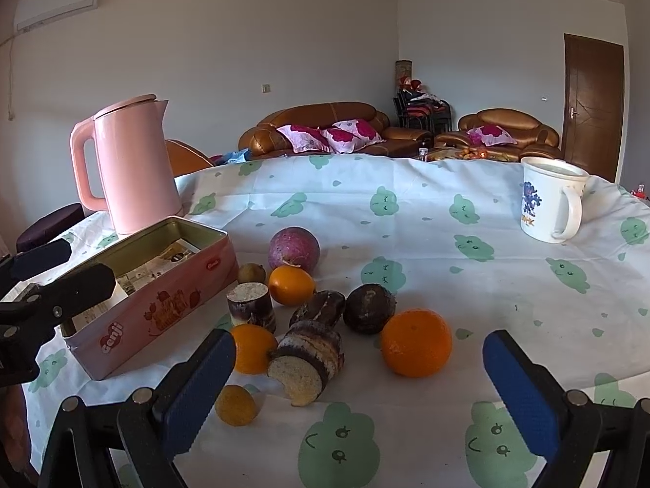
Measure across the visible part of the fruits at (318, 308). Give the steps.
Real span ~ 3.2 cm
Edges: (298, 308), (343, 310)
Span in the image = sqrt((343 - 298)**2 + (310 - 308)**2) = 45 px
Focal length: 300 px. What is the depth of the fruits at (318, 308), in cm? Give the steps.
Depth = focal length * real span / span in the image = 300 * 3.2 / 45 = 21.3 cm
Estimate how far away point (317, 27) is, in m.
2.84
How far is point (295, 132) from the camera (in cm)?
249.3
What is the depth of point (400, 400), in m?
0.17
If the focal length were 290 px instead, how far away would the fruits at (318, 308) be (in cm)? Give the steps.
Depth = focal length * real span / span in the image = 290 * 3.2 / 45 = 20.6 cm
